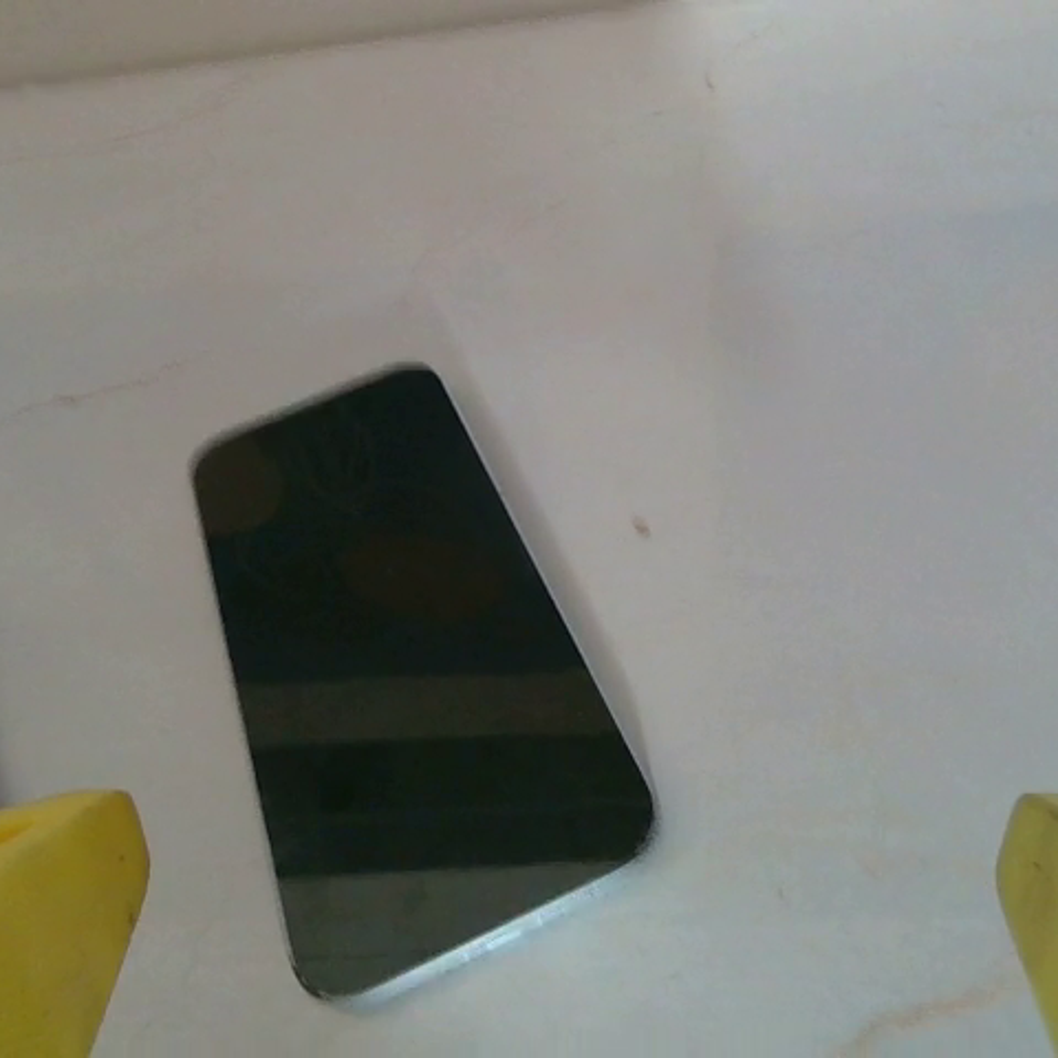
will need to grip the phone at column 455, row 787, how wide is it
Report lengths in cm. ~6.8 cm
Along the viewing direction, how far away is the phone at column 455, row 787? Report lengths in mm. ~162 mm
